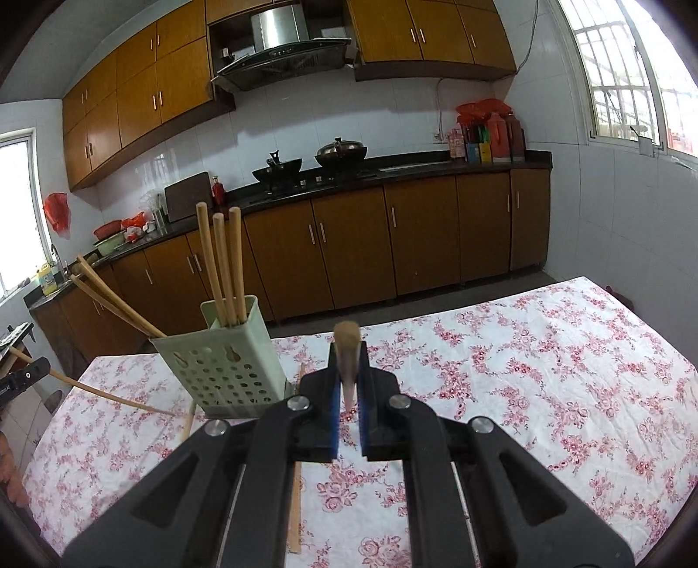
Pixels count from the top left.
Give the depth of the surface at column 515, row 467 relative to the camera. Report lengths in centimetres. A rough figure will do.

5 cm

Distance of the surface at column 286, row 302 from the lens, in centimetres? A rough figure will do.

158 cm

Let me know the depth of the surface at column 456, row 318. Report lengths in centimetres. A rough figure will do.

42 cm

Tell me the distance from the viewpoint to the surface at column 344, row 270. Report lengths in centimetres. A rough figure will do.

151 cm

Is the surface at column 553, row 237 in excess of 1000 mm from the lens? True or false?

true

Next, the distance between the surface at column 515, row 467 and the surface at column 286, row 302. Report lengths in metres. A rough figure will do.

1.58 m

